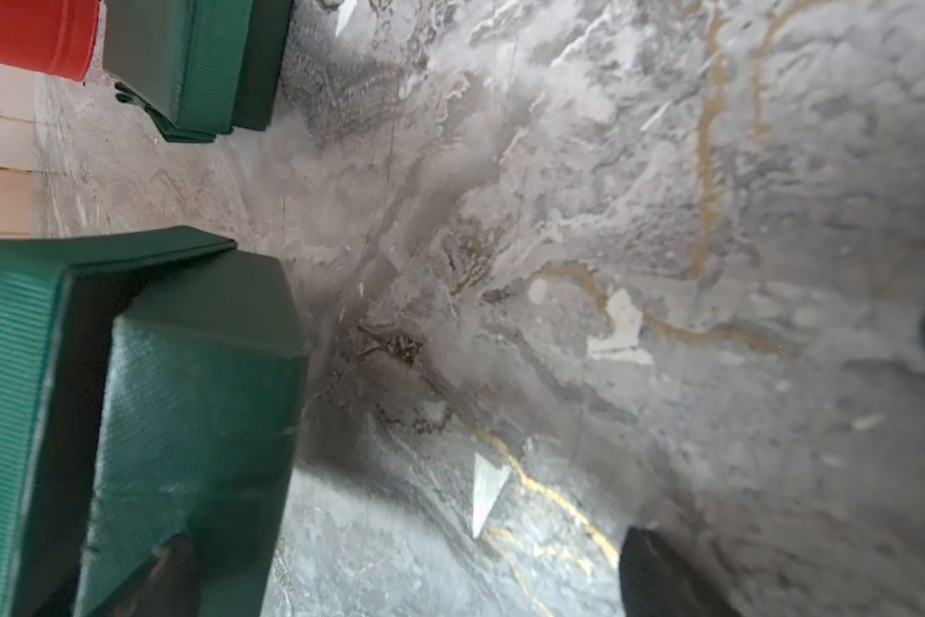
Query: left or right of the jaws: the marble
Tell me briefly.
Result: Looks like right.
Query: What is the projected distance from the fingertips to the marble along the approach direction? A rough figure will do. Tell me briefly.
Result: Approx. 3 cm.
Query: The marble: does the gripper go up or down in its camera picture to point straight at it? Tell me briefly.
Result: Up, toward the marble.
